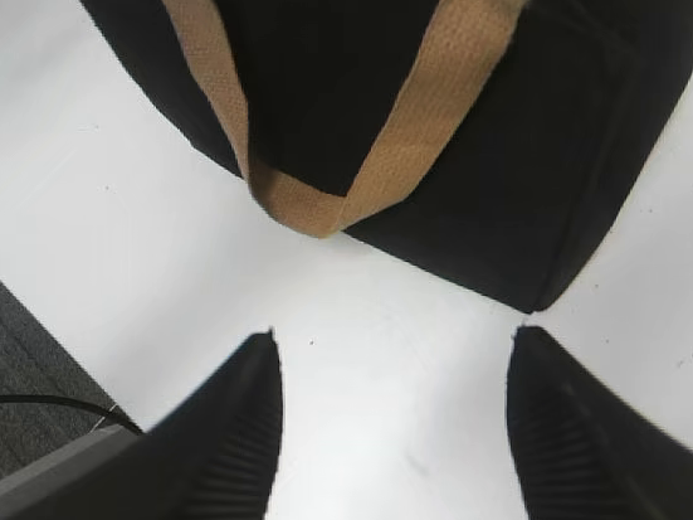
tool tip to the bag at <411, 112>: 12.6 centimetres.
